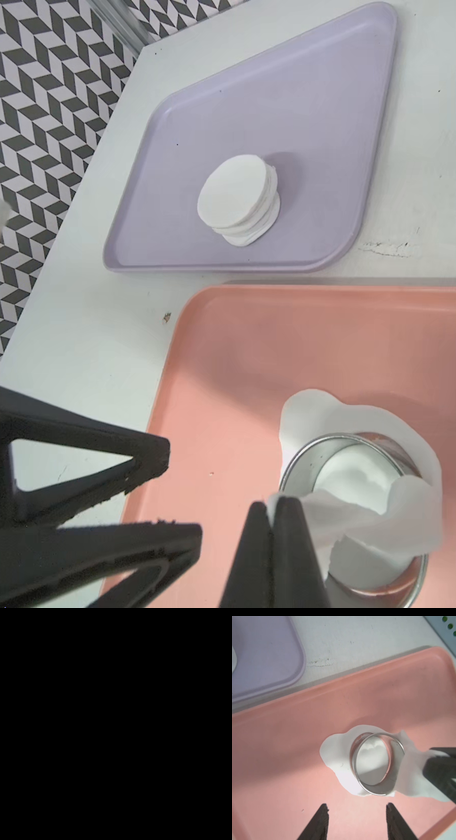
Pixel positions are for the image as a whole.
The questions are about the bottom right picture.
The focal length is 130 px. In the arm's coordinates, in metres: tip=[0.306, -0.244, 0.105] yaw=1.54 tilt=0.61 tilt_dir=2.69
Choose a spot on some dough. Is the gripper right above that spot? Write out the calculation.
Dough: pixel (335, 757)
Going straight down, the gripper lands at: (330, 774)
Gap right in the image ~ 0.007 m
Gap up in the image ~ 0.021 m
Image right, in the arm's axes = (cos(yaw), sin(yaw)) = (cos(1.54), sin(1.54)) = (0.031, 1.000)
Image up, in the arm's axes = (-sin(yaw), cos(yaw)) = (-1.000, 0.031)
Move = gap right * image right + gap up * image up = 0.007 * (0.031, 1.000) + 0.021 * (-1.000, 0.031) = (-0.021, 0.008) m
New position = tip + move = (0.306, -0.244) + (-0.021, 0.008) = (0.285, -0.236) m
Distance to move = sqrt((-0.021)**2 + 0.008**2) = 0.022 m
Lined up (within 0.02 m)? 0.022 >= 0.02, so no
